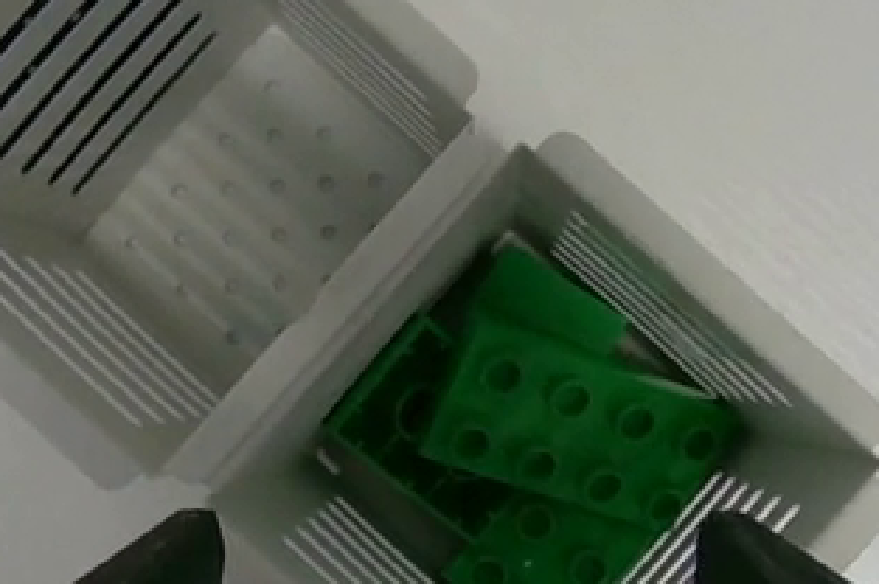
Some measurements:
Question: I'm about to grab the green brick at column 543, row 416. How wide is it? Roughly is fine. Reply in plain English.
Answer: That'd be about 3 cm.

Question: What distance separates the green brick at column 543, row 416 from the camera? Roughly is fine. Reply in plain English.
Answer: The depth is 23 cm.

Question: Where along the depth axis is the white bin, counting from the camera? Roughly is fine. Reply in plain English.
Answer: 27 cm from the camera.

